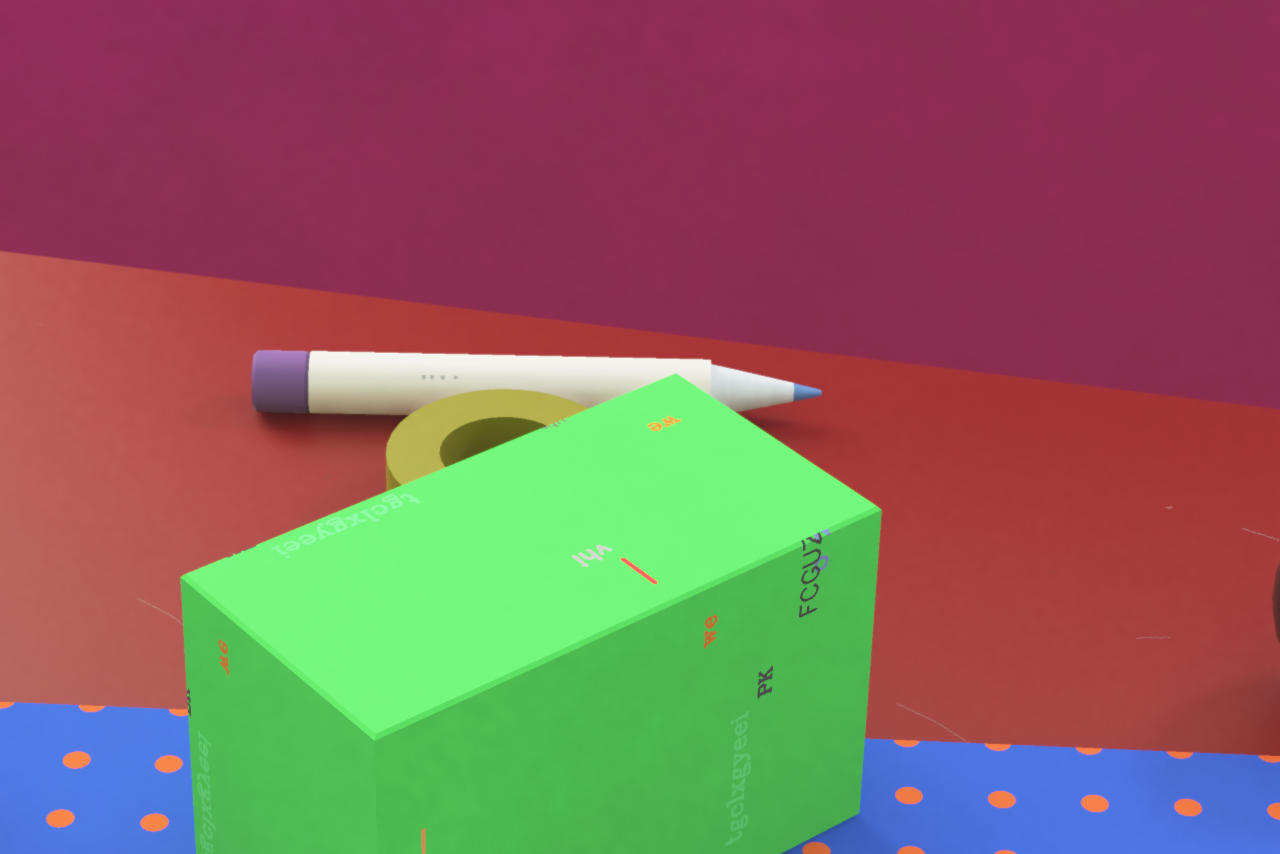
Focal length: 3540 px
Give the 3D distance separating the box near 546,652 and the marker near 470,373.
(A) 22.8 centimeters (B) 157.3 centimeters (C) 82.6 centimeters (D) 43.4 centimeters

(A) 22.8 centimeters

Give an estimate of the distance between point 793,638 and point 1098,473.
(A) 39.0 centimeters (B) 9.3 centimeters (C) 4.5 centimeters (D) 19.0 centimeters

(D) 19.0 centimeters

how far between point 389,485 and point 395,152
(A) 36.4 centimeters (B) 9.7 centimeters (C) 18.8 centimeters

(A) 36.4 centimeters

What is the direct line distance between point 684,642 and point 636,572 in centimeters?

1.7 centimeters

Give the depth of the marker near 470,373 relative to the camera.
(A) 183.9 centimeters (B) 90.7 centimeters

(B) 90.7 centimeters

